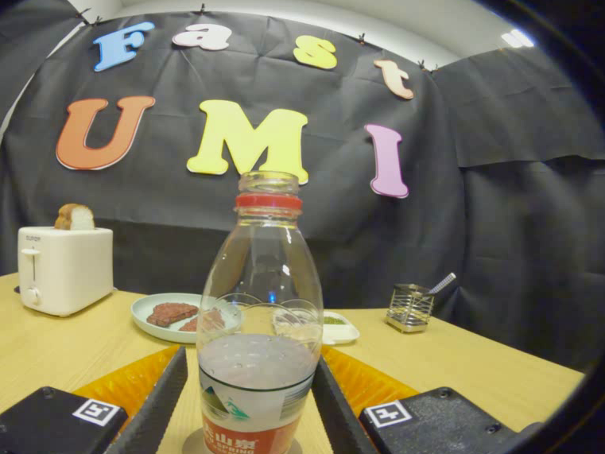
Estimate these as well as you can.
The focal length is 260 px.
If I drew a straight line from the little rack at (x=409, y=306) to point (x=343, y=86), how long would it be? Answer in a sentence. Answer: The little rack at (x=409, y=306) and point (x=343, y=86) sit about 905 millimeters from each other.
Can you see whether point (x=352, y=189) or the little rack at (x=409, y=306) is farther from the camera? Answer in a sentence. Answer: Comparing how far point (x=352, y=189) and the little rack at (x=409, y=306) are from the camera, the farther is point (x=352, y=189).
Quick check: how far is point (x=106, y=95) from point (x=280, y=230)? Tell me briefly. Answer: Point (x=106, y=95) and point (x=280, y=230) sit about 912 millimeters from each other.
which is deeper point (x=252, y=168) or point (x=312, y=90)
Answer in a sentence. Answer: Of point (x=252, y=168) and point (x=312, y=90), the one farther from the camera is point (x=312, y=90).
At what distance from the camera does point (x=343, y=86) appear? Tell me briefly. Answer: The z-distance from the camera to point (x=343, y=86) is 884 millimeters.
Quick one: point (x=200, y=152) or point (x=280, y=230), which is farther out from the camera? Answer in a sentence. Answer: Between point (x=280, y=230) and point (x=200, y=152), the object deeper in the scene is point (x=200, y=152).
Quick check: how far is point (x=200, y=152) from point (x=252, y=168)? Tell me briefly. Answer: The straight-line distance between point (x=200, y=152) and point (x=252, y=168) is 153 millimeters.
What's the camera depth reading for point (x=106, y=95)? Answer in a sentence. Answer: From the look of it, point (x=106, y=95) is 565 millimeters from the camera.
